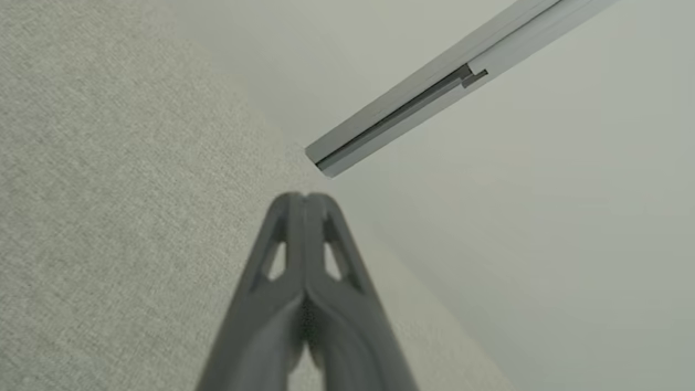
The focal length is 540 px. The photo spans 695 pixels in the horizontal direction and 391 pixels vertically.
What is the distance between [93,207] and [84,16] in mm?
141

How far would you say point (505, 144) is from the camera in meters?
0.767

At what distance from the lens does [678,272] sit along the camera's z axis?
85.7 centimetres

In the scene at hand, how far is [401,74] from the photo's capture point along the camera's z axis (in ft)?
2.370

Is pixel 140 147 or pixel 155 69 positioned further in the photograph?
pixel 155 69

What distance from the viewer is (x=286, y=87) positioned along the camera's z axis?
2.437ft

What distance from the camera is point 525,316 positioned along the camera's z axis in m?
0.932

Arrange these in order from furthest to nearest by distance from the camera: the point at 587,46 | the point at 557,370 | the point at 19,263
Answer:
the point at 557,370, the point at 587,46, the point at 19,263

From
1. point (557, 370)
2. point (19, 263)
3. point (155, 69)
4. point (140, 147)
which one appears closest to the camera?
point (19, 263)

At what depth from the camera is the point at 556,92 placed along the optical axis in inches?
28.41

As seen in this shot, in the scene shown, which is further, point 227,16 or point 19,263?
point 227,16

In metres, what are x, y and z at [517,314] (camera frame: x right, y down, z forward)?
(0.283, 0.195, 0.931)

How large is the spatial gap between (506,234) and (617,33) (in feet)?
1.056

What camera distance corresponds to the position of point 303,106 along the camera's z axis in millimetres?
756

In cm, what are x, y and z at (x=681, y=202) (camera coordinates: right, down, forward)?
(47.3, 0.9, 79.3)

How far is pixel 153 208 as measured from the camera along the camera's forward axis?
26.2 centimetres

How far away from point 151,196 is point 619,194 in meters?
0.714

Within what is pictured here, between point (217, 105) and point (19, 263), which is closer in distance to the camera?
point (19, 263)

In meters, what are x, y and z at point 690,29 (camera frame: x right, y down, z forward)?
(0.414, -0.202, 0.665)

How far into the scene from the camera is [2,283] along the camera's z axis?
0.599 ft

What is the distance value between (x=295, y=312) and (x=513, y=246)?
32.44 inches

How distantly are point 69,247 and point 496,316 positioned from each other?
32.63 inches

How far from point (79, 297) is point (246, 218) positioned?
13.3cm
